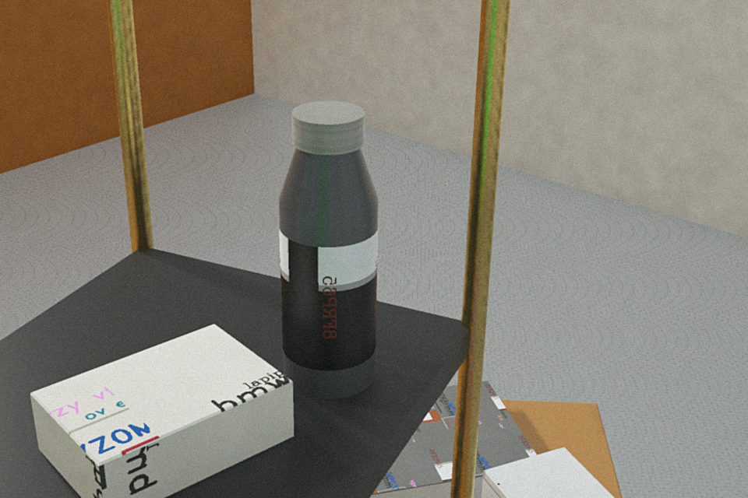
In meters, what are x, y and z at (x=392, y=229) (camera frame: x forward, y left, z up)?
(2.902, -0.052, 0.055)

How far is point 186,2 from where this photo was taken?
3.612 meters

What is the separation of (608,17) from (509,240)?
71.5cm

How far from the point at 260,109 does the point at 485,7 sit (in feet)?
11.353

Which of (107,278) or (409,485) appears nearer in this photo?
(107,278)

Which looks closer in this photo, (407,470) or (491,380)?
(407,470)

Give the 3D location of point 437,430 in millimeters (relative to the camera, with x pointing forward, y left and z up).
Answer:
(832, -52, -149)

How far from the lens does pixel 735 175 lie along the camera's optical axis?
2853 mm

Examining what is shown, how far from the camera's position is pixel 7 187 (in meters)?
3.130

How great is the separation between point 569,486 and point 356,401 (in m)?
0.311

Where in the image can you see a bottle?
(329, 254)

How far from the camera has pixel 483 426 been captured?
838 millimetres

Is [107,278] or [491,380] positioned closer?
[107,278]

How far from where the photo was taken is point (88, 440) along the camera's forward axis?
378 mm

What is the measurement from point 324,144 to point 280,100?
358.3cm

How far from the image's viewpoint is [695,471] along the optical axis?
1.951m

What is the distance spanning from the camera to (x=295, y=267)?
1.413ft

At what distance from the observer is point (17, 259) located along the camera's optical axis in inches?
106.29
